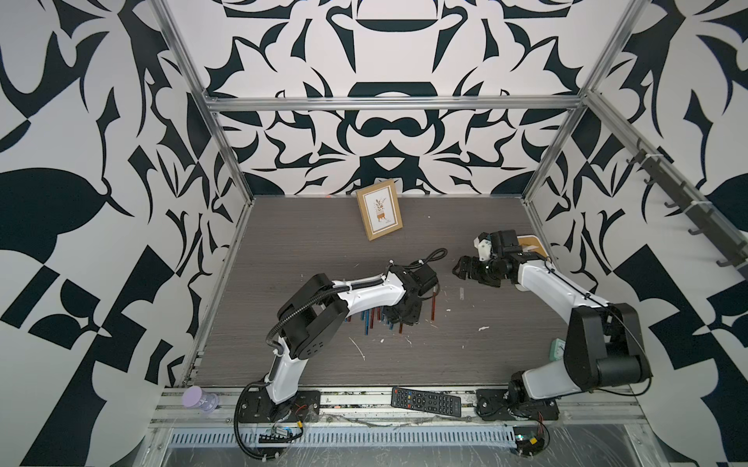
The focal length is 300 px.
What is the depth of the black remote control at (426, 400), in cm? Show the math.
Real size ≈ 17.9 cm
Endpoints: (390, 395), (461, 406)
Apparent size = sqrt((461 - 390)^2 + (406 - 395)^2) = 72 px
Depth = focal length * real size / apparent size = 300 * 17.9 / 72 = 74.6 cm
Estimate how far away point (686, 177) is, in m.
0.642
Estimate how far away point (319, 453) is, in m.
0.697
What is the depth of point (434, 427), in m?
0.732
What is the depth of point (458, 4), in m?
0.752
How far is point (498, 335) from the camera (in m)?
0.877
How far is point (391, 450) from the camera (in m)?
0.701
